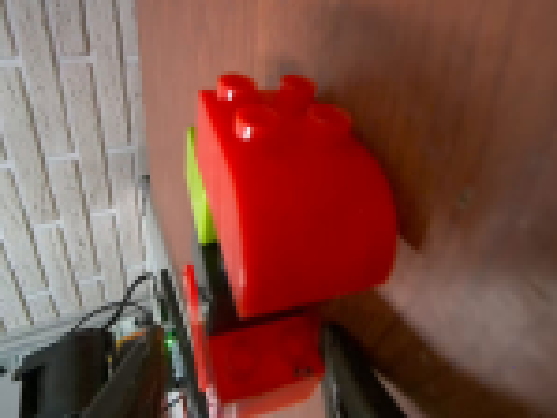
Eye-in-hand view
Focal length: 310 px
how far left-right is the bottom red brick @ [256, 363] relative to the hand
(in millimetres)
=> right 3 mm
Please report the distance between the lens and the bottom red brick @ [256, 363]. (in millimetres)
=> 83 mm
